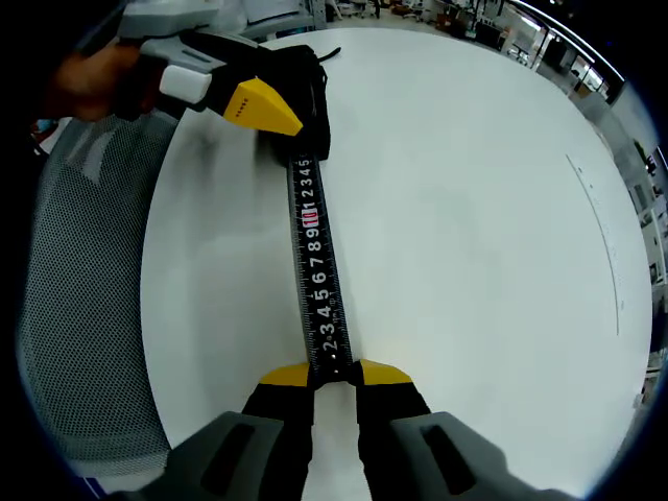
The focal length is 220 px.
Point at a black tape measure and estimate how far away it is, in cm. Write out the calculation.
Position in the image: (318, 289)
Edge pixels: (297, 272), (335, 267)
Size in the image = √((335 - 297)² + (272 - 267)²) = 38 px
Real size ≈ 2.2 cm
Depth = focal length × real size / size in the image = 220 × 2.2 / 38 = 12.7 cm
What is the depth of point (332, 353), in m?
0.11
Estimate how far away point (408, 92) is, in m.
0.20
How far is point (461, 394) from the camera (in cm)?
11.5
